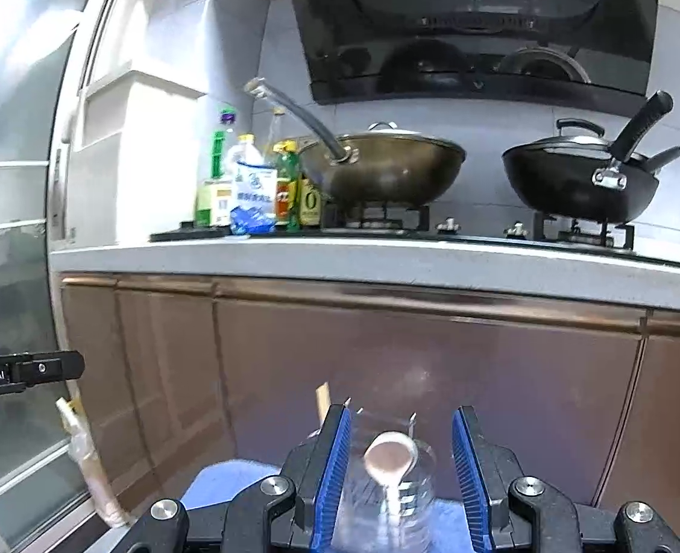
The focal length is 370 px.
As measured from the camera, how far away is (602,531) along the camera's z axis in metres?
0.046

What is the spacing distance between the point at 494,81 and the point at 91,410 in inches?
49.76

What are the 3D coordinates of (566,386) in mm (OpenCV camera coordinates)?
(257, 122, 353)

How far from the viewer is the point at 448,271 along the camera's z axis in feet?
1.253

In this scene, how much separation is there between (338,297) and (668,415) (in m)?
0.452

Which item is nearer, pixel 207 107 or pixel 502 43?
pixel 502 43

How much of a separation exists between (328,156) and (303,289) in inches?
10.13

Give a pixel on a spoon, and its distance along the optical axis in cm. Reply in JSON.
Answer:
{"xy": [389, 461], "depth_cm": 34.0}

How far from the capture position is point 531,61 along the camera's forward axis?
70.0 cm

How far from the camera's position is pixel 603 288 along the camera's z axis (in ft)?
1.050

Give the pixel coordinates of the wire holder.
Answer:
(386,518)

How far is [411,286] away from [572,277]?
0.580 ft

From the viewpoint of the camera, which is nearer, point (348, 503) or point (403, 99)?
point (348, 503)

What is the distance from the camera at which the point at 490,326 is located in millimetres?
379

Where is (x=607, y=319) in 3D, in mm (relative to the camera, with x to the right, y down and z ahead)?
(291, 41, 328)

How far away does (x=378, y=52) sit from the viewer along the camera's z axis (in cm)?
81.0

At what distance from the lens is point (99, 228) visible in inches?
23.87

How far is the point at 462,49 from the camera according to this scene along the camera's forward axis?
2.437ft

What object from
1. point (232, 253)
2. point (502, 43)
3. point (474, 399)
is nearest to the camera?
point (474, 399)
